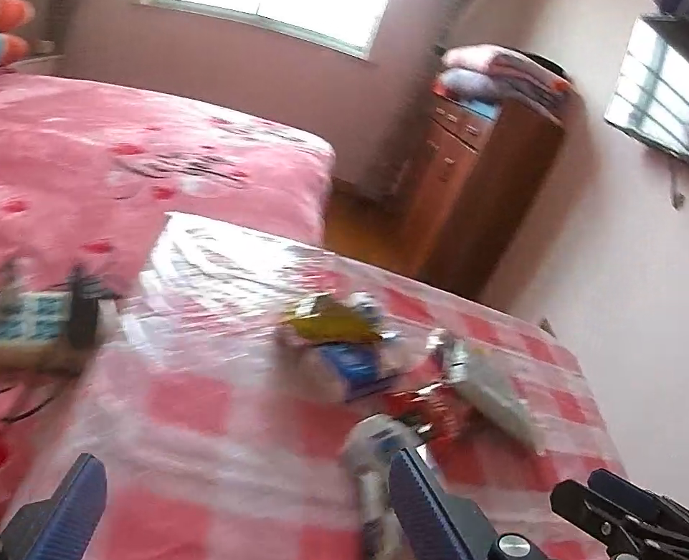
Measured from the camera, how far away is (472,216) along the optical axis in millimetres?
1727

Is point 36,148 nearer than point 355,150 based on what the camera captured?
Yes

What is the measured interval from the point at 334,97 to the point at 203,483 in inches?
102.56

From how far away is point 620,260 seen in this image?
1113 mm

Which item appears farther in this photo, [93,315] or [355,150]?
[355,150]

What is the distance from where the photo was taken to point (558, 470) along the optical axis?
15.54 inches

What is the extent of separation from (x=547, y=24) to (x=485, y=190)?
1120 millimetres

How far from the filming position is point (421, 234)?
195.7 cm

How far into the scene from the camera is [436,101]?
2297mm

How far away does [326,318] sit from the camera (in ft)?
1.239

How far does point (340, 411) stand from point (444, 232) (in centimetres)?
150.6

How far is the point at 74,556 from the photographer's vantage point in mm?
70

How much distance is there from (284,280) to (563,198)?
54.31 inches

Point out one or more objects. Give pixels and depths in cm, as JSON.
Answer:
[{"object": "white crumpled packet", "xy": [372, 448], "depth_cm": 30.1}, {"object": "power strip", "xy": [24, 319], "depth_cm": 37.1}, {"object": "wooden dresser", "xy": [483, 176], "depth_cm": 164.1}, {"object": "blue-and-white packet", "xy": [347, 366], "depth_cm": 35.7}, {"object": "silver bag", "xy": [490, 387], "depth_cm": 39.5}, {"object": "red packet", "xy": [426, 409], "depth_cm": 36.0}]

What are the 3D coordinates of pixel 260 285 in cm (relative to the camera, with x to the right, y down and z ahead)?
(-8.8, 0.6, 45.6)

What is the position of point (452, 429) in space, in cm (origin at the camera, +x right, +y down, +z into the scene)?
(9.6, 12.2, 35.2)

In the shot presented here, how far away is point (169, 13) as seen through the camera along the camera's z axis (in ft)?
7.251
